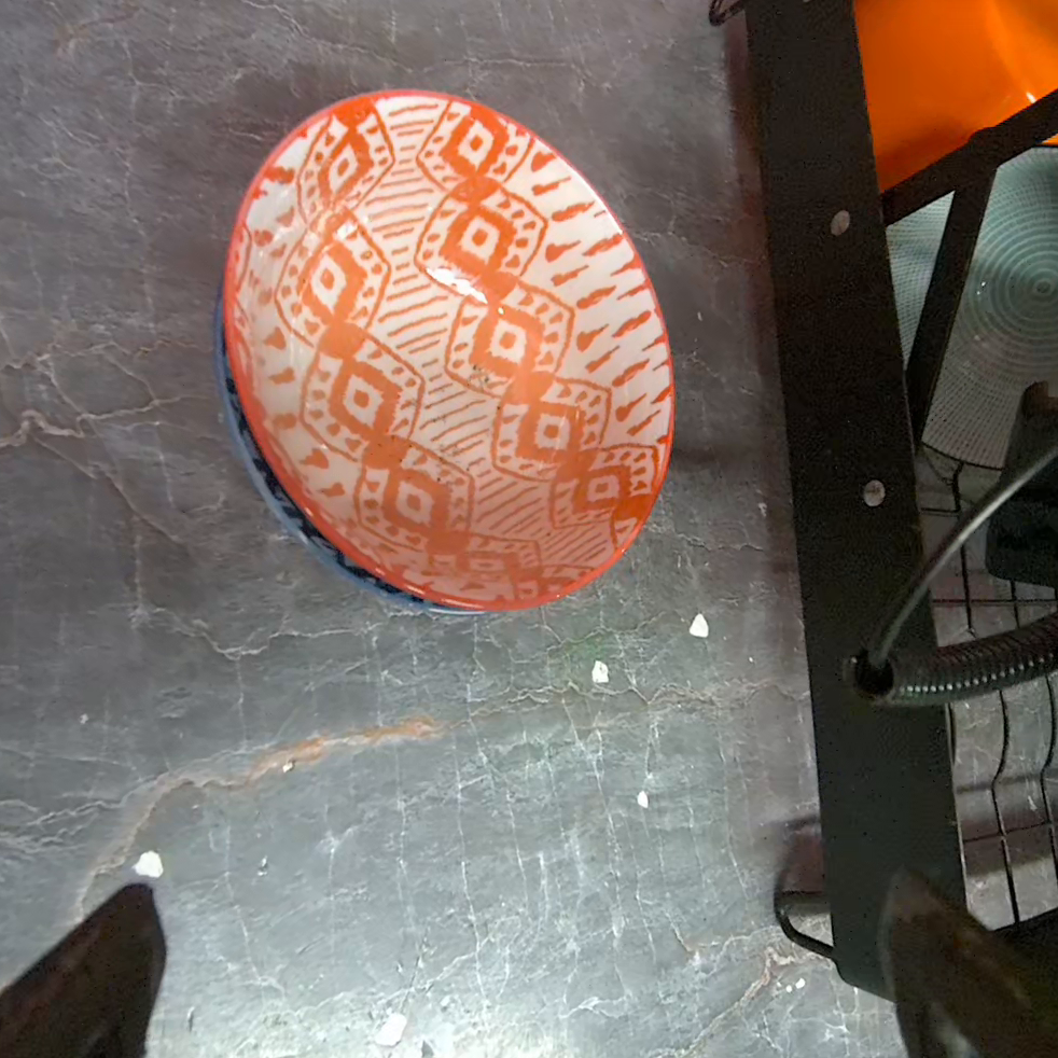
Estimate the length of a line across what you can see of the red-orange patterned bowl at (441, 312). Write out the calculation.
True size ≈ 11.5 cm
Opposite edges: (361, 97), (535, 604)
Size in pixels = √((535 − 361)² + (604 − 97)²) = 536 px
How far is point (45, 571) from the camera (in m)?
0.18
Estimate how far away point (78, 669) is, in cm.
18.3
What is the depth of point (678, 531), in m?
0.28
